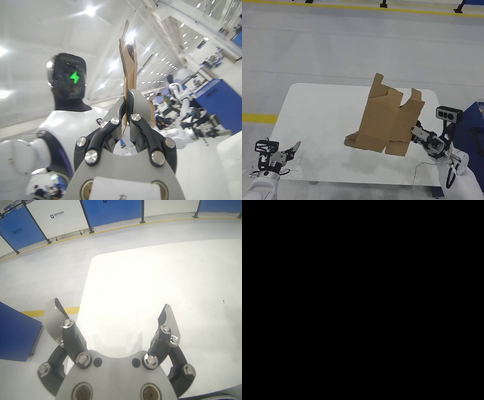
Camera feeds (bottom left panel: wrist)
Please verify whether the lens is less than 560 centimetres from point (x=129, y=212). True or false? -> True.
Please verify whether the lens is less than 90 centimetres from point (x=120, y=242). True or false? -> False.
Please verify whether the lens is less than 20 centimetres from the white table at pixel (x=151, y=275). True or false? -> False.
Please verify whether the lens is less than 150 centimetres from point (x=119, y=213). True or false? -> False.
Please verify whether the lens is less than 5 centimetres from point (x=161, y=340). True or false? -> False.
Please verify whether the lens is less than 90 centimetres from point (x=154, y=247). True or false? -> True.
